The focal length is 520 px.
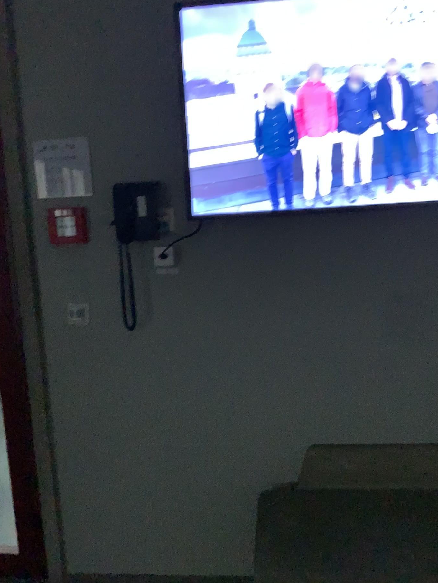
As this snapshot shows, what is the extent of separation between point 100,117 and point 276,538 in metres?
1.55

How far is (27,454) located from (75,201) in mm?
1067

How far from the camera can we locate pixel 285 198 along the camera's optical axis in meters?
1.76

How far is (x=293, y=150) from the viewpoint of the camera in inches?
68.5

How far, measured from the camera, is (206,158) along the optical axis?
1.78 meters

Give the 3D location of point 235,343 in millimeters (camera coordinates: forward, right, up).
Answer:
(1934, 61, -195)

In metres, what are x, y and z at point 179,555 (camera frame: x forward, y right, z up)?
(2.09, -0.16, -1.06)

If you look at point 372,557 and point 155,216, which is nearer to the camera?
point 372,557

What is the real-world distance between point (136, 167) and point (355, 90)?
81cm

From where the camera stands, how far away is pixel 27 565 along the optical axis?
2.24 metres

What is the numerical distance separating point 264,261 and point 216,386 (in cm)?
51

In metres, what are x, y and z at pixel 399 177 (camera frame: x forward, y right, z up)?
(1.72, 0.60, 0.38)

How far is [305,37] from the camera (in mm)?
1689

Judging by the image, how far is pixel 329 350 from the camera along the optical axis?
6.20 ft

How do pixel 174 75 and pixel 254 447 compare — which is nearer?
pixel 174 75

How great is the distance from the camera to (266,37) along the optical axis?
5.59ft

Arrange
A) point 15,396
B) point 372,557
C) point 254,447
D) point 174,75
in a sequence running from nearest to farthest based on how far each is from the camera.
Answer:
point 372,557
point 174,75
point 254,447
point 15,396

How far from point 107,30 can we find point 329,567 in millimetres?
1892

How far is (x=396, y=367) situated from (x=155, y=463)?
1.00 meters

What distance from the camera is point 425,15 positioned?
1.63m

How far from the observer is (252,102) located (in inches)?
68.3

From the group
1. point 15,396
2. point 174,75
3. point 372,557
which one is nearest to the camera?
point 372,557

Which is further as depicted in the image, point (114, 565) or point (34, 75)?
point (114, 565)
